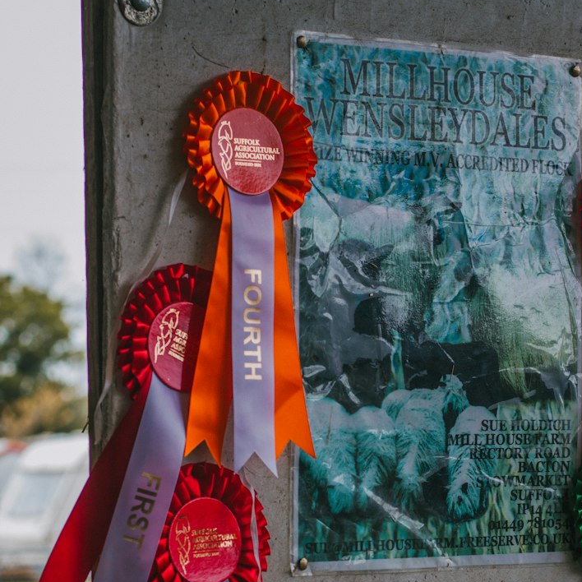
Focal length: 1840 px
longest dimension the orange rosette near [248, 264]
Roughly is fine. Answer in a sentence. Answer: The maximum extent of the orange rosette near [248, 264] is roughly 0.3 metres.
